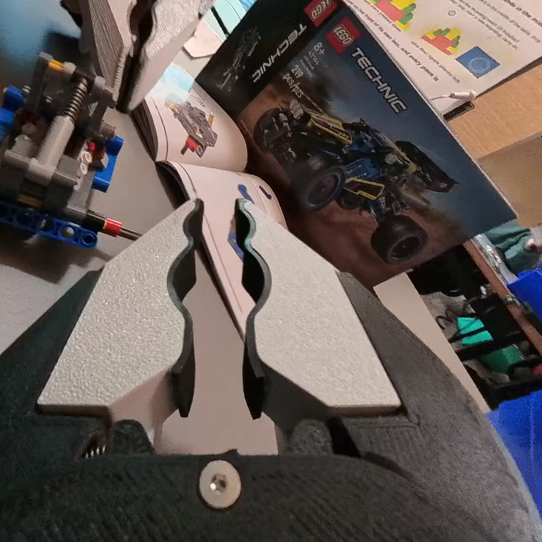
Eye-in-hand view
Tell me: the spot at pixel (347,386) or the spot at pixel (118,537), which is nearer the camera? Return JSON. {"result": "spot at pixel (118,537)"}
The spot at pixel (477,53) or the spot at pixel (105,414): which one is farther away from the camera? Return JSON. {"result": "spot at pixel (477,53)"}
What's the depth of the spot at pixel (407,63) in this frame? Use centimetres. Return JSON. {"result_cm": 36.8}
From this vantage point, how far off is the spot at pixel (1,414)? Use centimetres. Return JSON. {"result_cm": 5.8}
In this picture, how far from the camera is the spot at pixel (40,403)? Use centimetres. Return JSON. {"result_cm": 6.1}
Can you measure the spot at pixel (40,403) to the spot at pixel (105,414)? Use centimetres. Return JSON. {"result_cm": 1.2}
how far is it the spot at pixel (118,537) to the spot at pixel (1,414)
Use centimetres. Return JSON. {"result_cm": 3.1}
